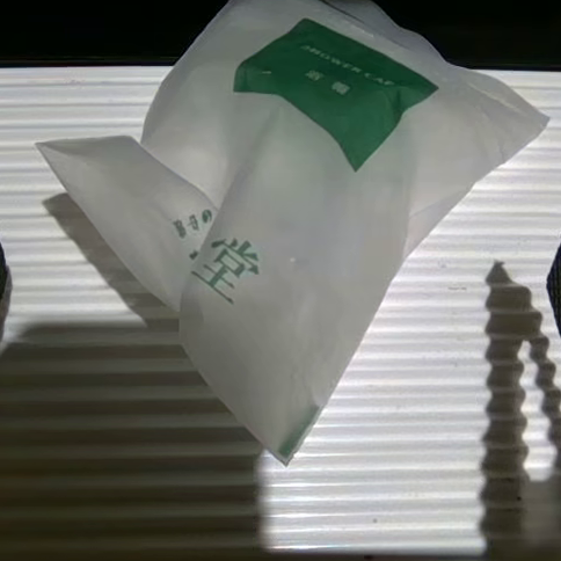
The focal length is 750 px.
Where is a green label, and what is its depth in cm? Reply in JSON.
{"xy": [315, 67], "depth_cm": 13.0}
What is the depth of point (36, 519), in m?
0.130
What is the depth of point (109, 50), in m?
0.165
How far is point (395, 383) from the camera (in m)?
0.145
